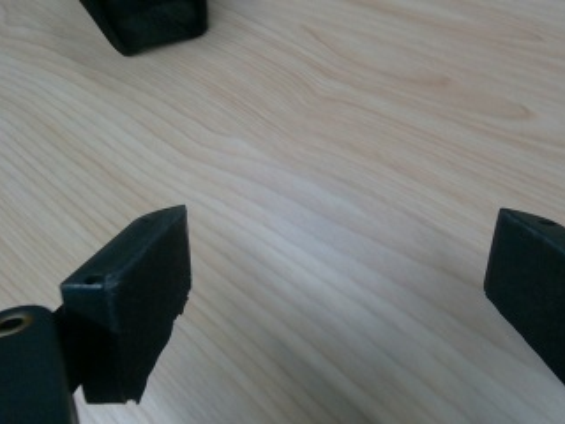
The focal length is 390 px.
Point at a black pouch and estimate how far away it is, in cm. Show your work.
Position in the image: (147, 22)
Opposite edges: (99, 28), (205, 28)
Span in the image = 205 − 99 = 106 px
True span ≈ 6.0 cm
Distance from the camera = focal length × true span / span in the image = 390 × 6.0 / 106 = 22.1 cm
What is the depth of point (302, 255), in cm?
14.8
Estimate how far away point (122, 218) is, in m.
0.17
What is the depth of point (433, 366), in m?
0.12
